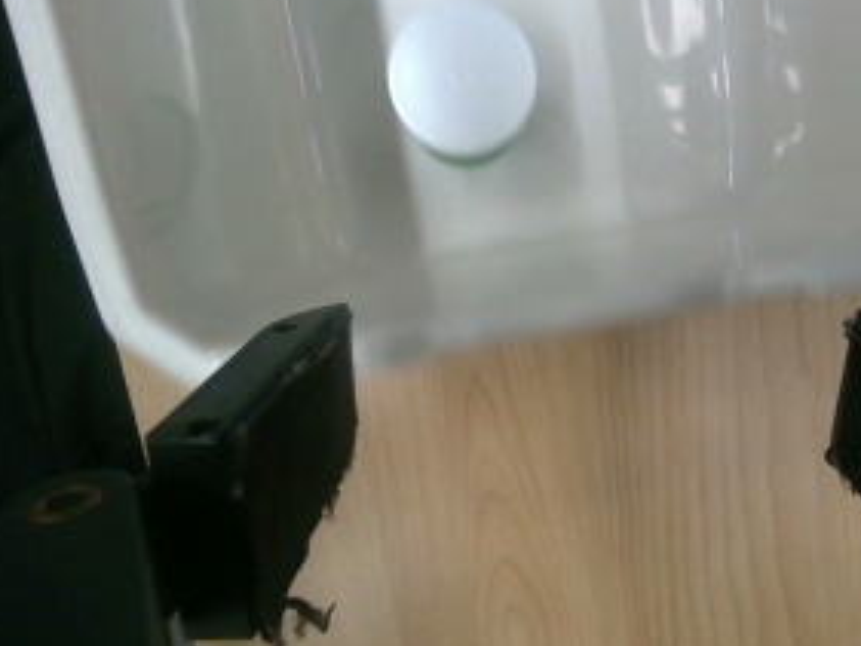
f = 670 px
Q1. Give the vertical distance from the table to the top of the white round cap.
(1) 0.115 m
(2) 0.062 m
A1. (2)

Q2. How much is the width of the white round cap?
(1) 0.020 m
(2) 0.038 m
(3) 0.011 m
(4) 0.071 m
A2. (2)

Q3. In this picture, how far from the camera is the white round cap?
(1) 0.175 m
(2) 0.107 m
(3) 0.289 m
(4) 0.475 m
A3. (1)

